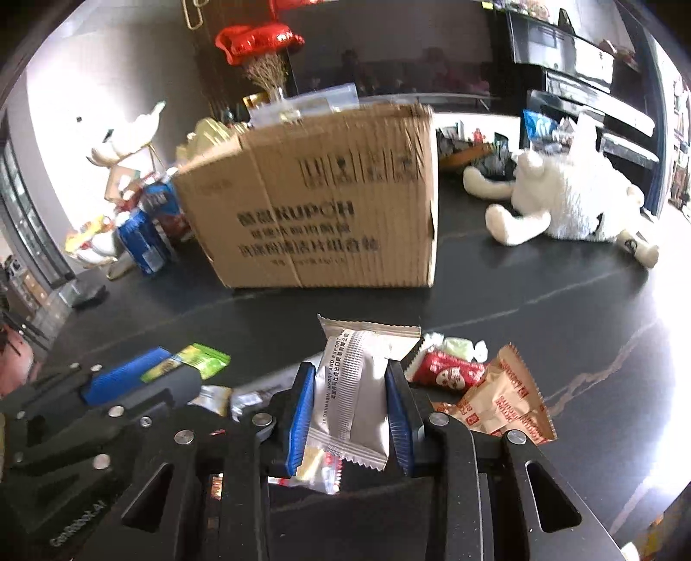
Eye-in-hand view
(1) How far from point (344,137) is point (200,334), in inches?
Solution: 9.4 inches
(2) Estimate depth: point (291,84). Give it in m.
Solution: 1.146 meters
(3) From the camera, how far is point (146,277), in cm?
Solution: 36.7 centimeters
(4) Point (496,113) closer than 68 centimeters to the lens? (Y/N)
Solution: N
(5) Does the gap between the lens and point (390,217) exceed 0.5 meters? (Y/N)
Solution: N
